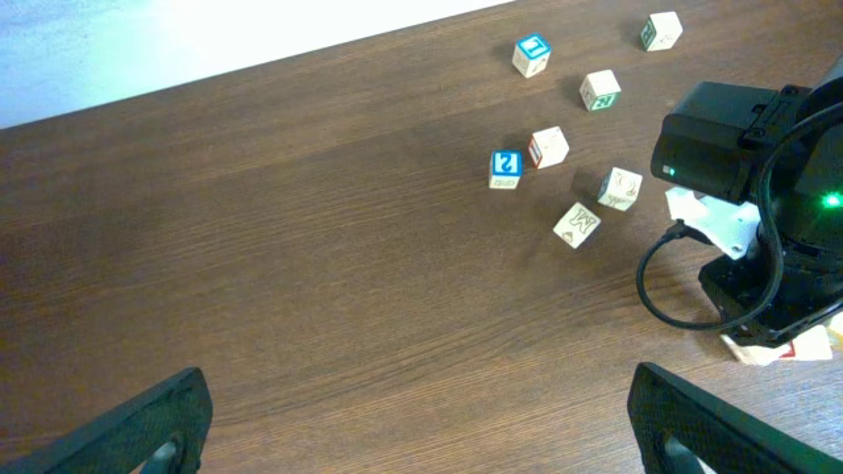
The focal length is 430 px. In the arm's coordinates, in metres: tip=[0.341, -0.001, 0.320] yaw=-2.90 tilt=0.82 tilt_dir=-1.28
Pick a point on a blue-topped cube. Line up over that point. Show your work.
Blue-topped cube: pixel (505, 166)
Going straight down, the gripper lands at: (437, 396)
Error right in the picture ≈ 0.071 m
Error up in the picture ≈ 0.227 m
Picture right, in the arm's axes = (cos(yaw), sin(yaw)) = (cos(-2.90), sin(-2.90)) = (-0.971, -0.239)
Picture up, in the arm's axes = (-sin(yaw), cos(yaw)) = (0.239, -0.971)
Move = error right × picture right + error up × picture up = 0.071 × (-0.971, -0.239) + 0.227 × (0.239, -0.971) = (-0.015, -0.237) m
New position = tip + move = (0.341, -0.001) + (-0.015, -0.237) = (0.326, -0.238) m
Length of the move = √((-0.015)² + (-0.237)²) = 0.237 m
Already lined up (within 0.02 m)? 0.237 ≥ 0.02, so no
